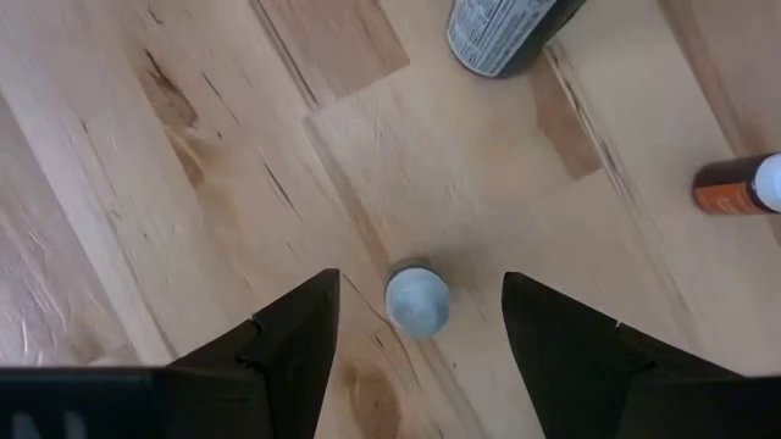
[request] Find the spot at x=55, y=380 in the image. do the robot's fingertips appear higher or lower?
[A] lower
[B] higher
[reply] B
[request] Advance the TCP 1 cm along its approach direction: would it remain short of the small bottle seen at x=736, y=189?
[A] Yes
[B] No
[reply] A
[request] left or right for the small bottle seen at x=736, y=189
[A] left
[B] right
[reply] B
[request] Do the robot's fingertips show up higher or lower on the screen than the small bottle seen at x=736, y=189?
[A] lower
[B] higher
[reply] A
